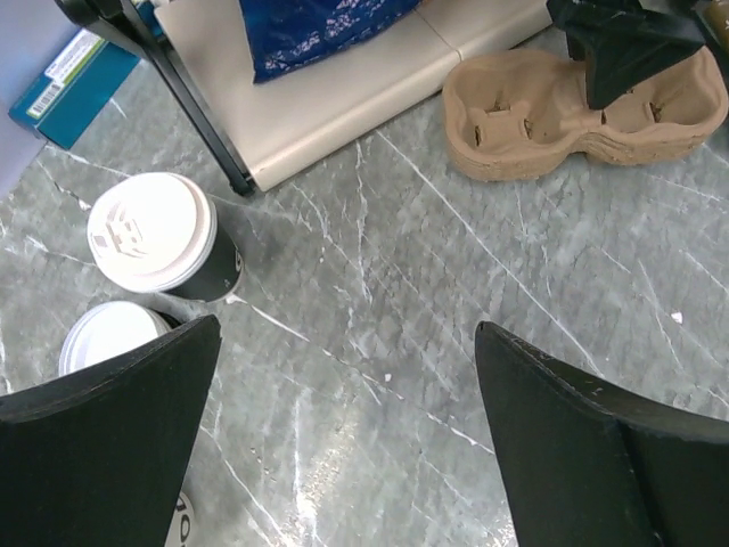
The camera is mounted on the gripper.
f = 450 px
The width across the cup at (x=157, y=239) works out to 10.4 cm.
